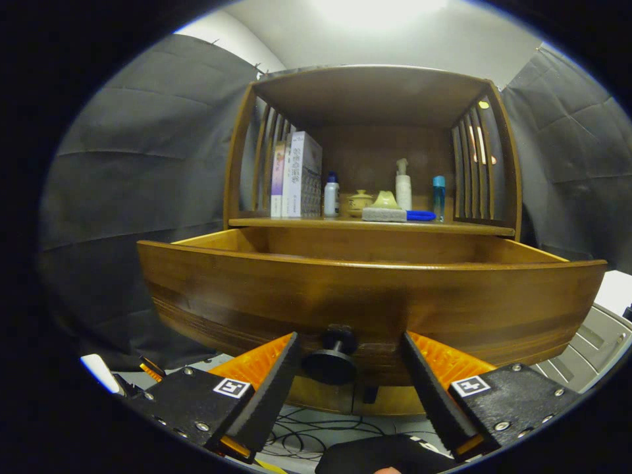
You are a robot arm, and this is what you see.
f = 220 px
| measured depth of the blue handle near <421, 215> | 47.1 cm. |
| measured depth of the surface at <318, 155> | 61.2 cm. |
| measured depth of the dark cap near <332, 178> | 56.7 cm. |
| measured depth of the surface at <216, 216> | 98.3 cm. |
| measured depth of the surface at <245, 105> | 36.8 cm. |
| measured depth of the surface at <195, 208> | 89.1 cm. |
